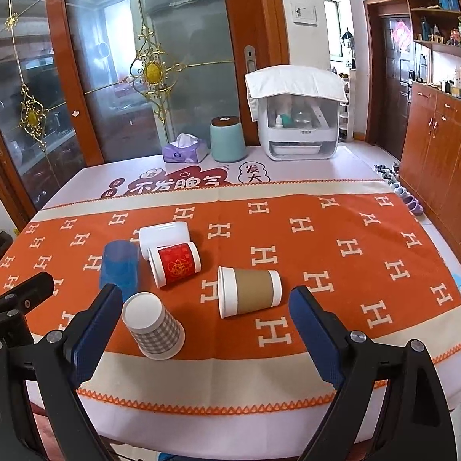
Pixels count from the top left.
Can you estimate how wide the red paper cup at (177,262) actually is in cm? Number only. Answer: 8.0
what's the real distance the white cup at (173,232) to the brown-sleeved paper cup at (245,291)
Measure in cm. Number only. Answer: 18.5
